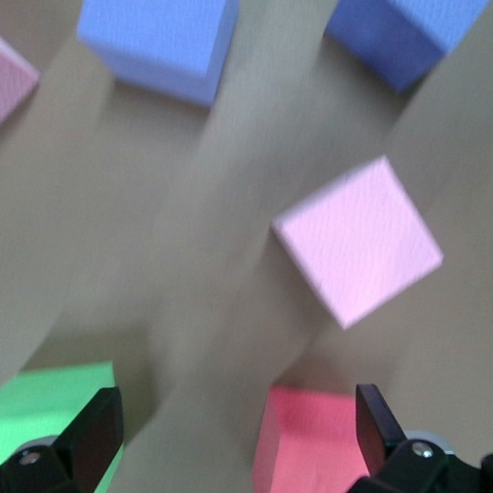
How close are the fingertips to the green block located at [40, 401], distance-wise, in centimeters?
The green block located at [40, 401] is 11.9 cm away.
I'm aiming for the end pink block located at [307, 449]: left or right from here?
I'm going with right.
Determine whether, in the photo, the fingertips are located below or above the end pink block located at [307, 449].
In the photo, the fingertips are above the end pink block located at [307, 449].
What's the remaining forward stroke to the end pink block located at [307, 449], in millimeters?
Close to 37 mm.
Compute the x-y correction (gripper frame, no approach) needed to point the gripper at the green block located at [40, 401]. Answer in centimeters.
The in-plane displacement from the gripper axis to the green block located at [40, 401] amounts to 10.8 cm to the left and 2.6 cm down.
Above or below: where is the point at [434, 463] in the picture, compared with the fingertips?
In the picture, the point at [434, 463] is below the fingertips.
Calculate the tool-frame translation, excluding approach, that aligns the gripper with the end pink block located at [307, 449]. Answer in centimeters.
In the tool frame, pointing the fingers straight at the end pink block located at [307, 449] calls for a shift of 3.3 cm to the right and 5.0 cm down.
